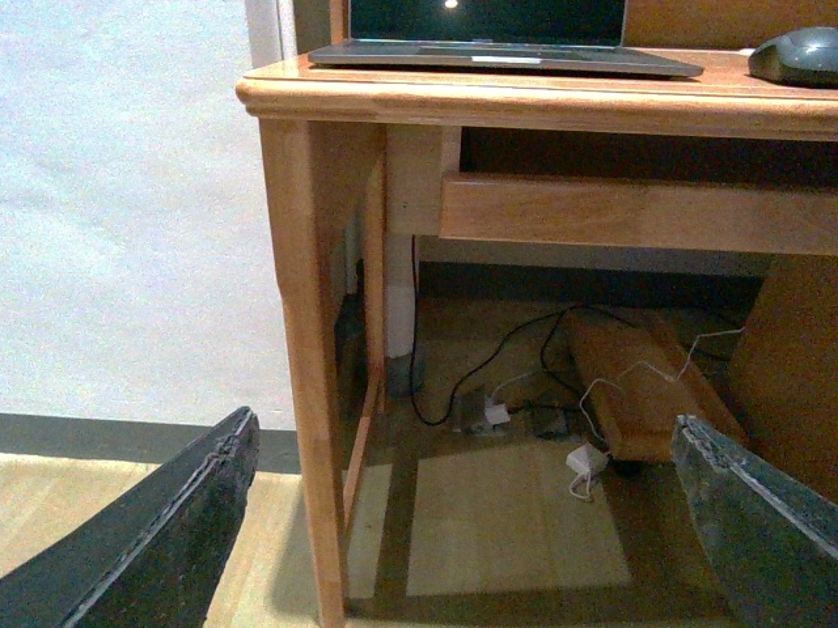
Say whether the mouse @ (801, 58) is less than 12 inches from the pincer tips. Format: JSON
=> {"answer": false}
